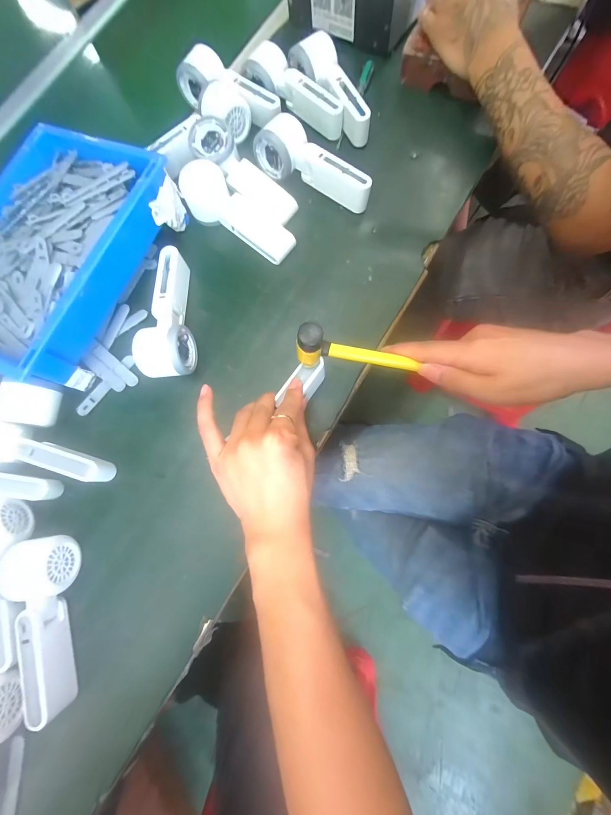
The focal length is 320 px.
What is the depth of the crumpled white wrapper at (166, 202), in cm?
42.0
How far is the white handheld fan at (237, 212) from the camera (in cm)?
42.3
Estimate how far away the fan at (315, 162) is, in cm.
42.8
